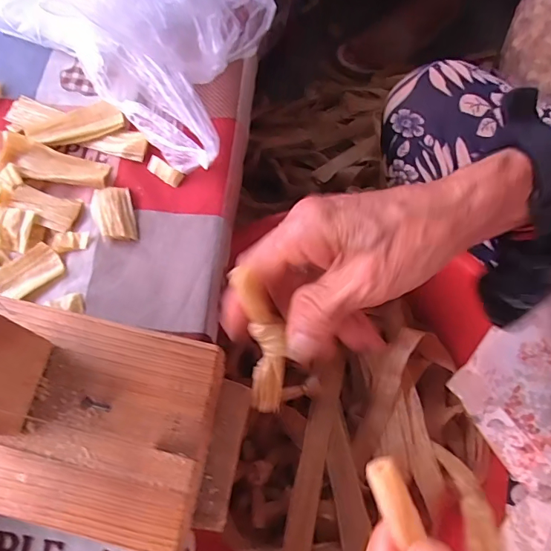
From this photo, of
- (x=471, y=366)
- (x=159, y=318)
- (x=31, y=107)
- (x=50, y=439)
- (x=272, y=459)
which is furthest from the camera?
(x=272, y=459)

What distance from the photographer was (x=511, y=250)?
0.767ft

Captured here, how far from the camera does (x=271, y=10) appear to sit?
321 mm

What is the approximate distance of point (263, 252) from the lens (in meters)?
0.215

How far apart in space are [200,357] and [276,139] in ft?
1.798

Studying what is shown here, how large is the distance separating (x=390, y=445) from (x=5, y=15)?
0.455 m

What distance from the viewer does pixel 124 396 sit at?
197 mm

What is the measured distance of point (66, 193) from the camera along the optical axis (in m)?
0.288

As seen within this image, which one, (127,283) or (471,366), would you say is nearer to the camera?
(127,283)

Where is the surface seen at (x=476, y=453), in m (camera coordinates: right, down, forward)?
(0.176, 0.156, 0.384)

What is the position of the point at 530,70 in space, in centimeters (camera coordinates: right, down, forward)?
(35.5, -28.6, 61.1)

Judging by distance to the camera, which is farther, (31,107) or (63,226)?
(31,107)

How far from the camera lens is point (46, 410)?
7.63 inches

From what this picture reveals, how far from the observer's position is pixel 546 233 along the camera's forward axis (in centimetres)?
22.1

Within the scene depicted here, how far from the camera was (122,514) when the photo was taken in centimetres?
17.9

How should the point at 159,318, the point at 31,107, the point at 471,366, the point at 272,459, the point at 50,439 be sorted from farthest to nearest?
1. the point at 272,459
2. the point at 471,366
3. the point at 31,107
4. the point at 159,318
5. the point at 50,439

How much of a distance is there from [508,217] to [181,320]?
18.0 centimetres

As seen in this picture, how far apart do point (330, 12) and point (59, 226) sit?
2.711 feet

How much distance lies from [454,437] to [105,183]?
0.365m

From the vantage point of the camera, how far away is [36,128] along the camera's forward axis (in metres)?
0.302

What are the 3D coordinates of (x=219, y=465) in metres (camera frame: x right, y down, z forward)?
(-0.026, 0.087, 0.200)

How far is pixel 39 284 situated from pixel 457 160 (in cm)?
30.8

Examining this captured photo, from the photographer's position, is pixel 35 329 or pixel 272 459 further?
pixel 272 459
